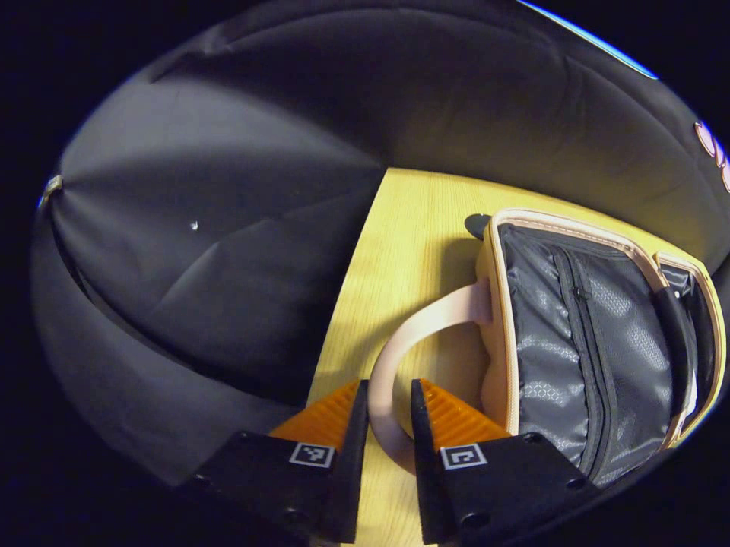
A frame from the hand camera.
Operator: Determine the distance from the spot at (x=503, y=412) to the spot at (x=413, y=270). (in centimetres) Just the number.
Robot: 16.9
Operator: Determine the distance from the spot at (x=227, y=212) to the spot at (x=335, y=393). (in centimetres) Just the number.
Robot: 29.8
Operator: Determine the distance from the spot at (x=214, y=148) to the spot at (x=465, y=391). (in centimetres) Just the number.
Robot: 37.8
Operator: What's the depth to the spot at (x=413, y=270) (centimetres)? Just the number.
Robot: 23.4
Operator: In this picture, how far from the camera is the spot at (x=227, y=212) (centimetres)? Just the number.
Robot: 29.1
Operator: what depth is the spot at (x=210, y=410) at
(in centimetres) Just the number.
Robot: 21.4
